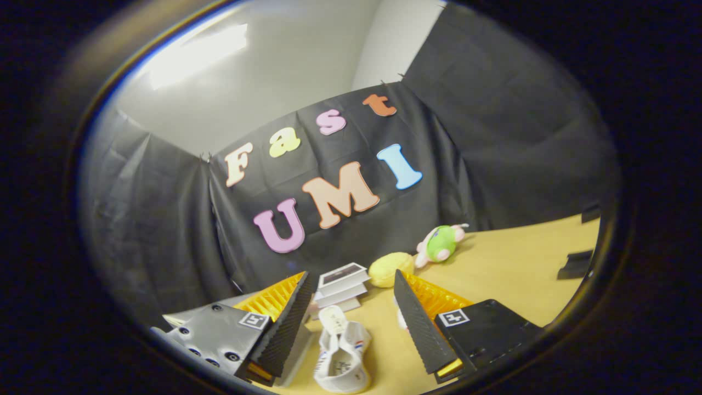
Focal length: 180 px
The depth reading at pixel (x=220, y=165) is 115 centimeters.
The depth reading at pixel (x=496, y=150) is 71 centimeters.
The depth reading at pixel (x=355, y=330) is 22 centimeters.
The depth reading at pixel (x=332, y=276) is 54 centimeters.
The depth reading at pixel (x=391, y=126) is 114 centimeters.
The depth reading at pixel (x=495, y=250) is 36 centimeters.
